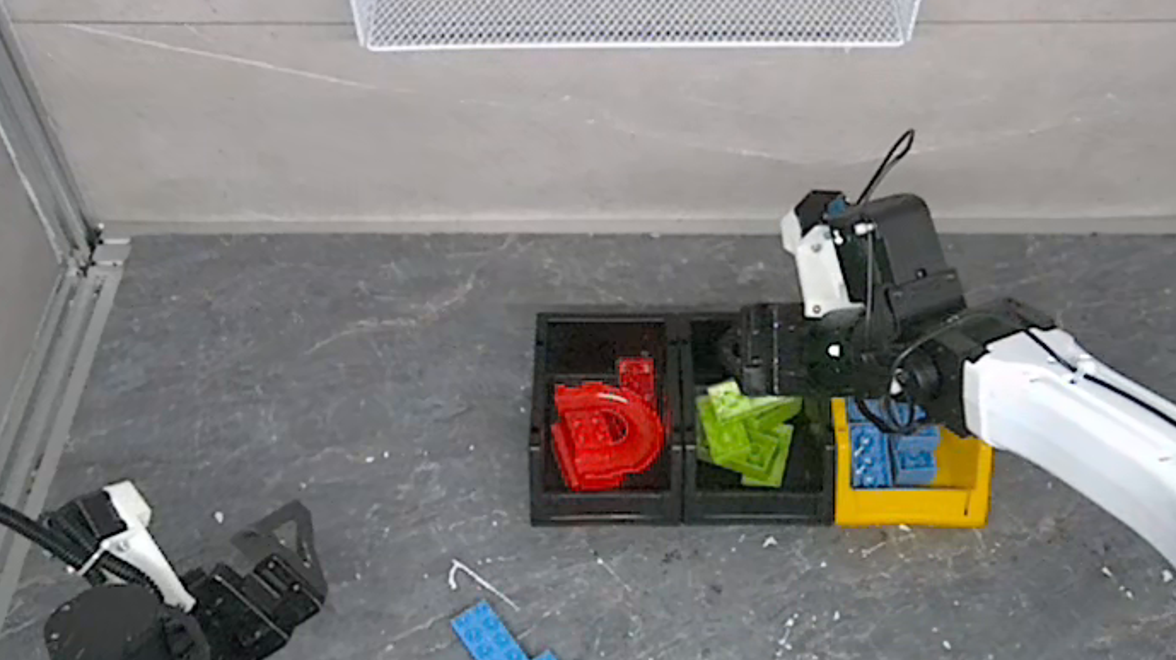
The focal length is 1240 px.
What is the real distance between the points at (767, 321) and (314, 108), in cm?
51.8
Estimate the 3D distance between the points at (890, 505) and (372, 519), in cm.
42.1
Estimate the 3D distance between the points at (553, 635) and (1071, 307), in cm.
58.7
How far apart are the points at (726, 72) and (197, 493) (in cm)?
59.4
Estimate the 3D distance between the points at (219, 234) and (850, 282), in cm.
70.0
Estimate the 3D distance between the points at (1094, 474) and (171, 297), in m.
0.876
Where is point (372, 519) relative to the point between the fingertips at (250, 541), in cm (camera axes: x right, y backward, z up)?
4.9, -17.8, -1.1
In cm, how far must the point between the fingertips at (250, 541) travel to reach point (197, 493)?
22.0
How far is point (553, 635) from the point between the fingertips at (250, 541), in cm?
24.8
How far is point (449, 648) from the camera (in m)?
0.948
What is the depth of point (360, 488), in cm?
104.7
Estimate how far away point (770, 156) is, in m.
1.209
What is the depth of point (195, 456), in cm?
106.5
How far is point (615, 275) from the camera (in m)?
1.194
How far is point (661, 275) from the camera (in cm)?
119.9
